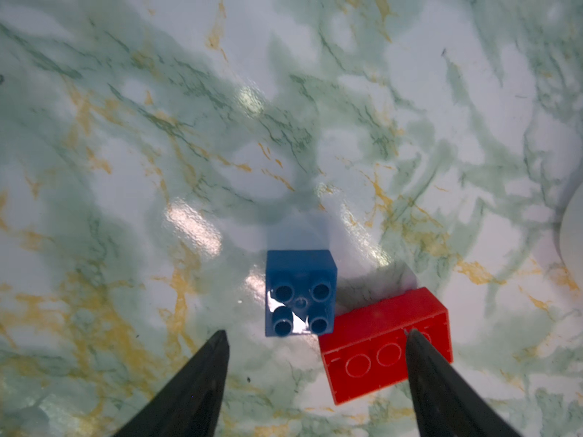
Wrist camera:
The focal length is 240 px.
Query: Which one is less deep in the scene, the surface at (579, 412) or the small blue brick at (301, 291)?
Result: the small blue brick at (301, 291)
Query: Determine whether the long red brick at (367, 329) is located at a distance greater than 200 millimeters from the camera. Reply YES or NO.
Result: NO
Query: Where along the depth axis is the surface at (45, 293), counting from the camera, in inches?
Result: 5.0 inches
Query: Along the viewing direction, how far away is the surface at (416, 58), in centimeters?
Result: 10.4 centimeters
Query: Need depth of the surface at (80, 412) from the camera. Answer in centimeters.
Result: 14.7 centimeters
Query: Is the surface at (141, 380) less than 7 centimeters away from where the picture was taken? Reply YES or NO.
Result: NO
